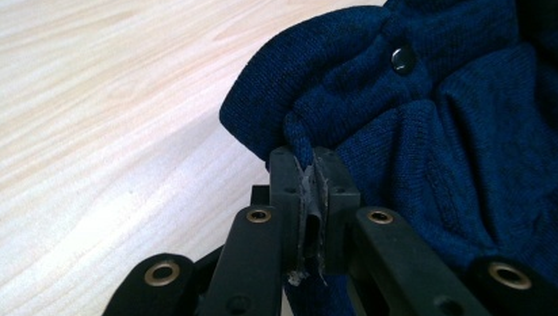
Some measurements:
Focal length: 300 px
Question: I'd like to know which is nearer the camera: pixel (230, 159) or pixel (134, 258).
Answer: pixel (134, 258)

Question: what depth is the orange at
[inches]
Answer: no orange in this image

Question: Estimate the distance between the camera and pixel (42, 189). [inches]
Answer: 6.6

